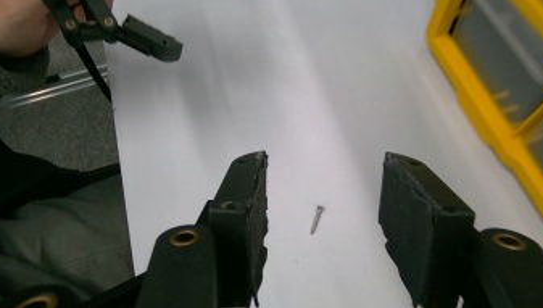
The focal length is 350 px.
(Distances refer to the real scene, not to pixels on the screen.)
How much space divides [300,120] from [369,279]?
158 millimetres

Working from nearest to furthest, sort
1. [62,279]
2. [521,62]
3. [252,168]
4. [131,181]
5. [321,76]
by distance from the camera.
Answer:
[252,168] < [521,62] < [131,181] < [321,76] < [62,279]

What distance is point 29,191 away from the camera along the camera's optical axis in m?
0.470

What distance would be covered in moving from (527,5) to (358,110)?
15.5 cm

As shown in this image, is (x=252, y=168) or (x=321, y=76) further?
(x=321, y=76)

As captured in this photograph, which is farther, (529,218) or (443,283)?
(529,218)

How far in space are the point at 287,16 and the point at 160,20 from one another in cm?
15.3

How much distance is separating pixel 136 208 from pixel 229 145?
0.332 ft

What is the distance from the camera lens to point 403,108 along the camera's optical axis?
334mm

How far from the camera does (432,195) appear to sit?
73 mm

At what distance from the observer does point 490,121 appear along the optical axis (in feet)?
0.954

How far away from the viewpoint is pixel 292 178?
31.7cm

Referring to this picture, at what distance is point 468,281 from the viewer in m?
0.068

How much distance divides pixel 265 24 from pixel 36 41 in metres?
0.222

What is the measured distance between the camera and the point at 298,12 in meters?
0.407

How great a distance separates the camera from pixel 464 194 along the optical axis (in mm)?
290

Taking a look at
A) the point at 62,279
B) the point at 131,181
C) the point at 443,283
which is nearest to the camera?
the point at 443,283

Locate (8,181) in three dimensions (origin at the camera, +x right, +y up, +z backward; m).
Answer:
(-0.330, -0.035, -0.456)

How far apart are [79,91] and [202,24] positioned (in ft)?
3.307

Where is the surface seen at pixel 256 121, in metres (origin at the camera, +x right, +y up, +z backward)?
(-0.014, 0.032, -0.348)

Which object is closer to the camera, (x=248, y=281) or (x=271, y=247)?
(x=248, y=281)

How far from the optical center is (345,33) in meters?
0.385

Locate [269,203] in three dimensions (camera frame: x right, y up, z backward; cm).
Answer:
(-0.1, -4.4, -30.9)
